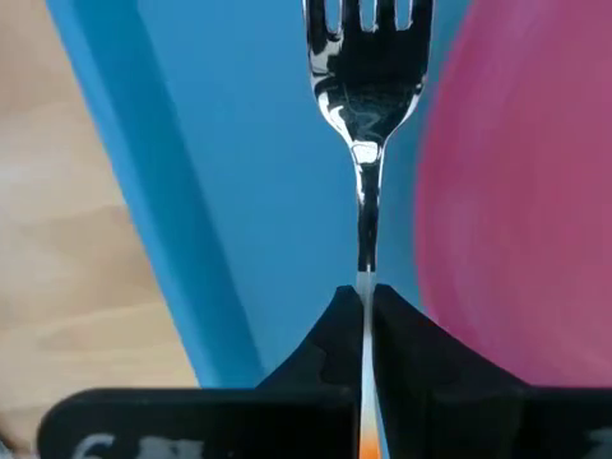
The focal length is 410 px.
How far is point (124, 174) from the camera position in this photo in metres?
0.171

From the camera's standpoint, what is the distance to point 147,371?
214 mm

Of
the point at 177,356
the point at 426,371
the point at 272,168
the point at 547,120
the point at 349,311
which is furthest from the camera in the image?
the point at 177,356

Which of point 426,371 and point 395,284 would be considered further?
point 395,284

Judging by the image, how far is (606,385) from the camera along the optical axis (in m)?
0.170

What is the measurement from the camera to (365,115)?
95 mm

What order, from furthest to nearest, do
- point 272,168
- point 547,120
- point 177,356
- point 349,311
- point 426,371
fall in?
point 177,356 > point 272,168 > point 547,120 > point 349,311 > point 426,371

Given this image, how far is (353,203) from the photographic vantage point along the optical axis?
17.4cm

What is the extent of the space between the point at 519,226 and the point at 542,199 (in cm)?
1.3

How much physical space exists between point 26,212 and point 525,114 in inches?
8.63

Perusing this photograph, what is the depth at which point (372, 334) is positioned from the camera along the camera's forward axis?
0.285 feet

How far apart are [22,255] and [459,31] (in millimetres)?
216

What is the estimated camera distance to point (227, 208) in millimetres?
182

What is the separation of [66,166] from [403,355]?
0.585 ft

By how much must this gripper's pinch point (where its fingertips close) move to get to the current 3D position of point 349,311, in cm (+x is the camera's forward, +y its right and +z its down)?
(-2.3, -0.5, -0.3)

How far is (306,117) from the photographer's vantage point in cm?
16.6

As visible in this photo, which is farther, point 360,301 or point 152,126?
point 152,126

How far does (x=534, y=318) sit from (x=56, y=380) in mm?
241

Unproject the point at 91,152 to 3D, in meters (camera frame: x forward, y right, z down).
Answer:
(0.184, -0.094, -0.034)

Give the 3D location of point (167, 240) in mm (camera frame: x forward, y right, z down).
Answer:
(177, -59, 5)

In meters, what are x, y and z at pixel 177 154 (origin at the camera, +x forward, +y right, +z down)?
(0.175, -0.054, -0.031)

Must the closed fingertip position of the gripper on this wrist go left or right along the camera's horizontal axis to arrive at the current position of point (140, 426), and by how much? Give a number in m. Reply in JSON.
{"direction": "left", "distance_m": 0.028}

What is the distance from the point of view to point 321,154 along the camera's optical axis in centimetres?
17.0

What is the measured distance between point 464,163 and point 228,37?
0.102m

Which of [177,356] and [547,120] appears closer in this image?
[547,120]

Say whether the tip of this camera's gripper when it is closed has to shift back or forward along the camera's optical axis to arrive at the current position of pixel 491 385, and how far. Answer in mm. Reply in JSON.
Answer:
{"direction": "back", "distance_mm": 52}

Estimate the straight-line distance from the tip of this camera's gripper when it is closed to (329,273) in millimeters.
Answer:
75
